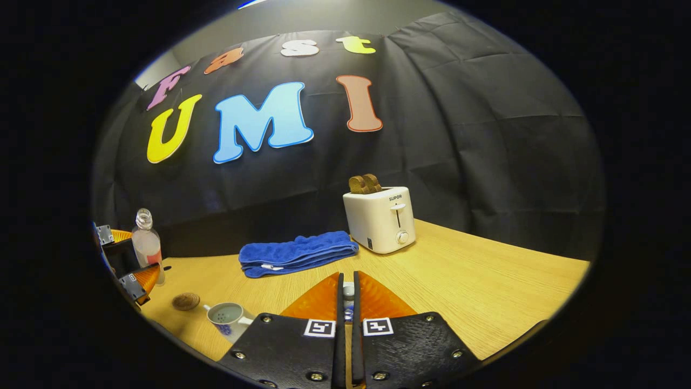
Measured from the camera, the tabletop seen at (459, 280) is 206 millimetres away.
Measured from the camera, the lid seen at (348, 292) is 109 millimetres away.
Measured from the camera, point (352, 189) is 521 millimetres away.
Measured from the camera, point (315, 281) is 322 millimetres away.
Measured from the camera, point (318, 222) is 602 millimetres away.
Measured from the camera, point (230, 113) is 477 millimetres away.
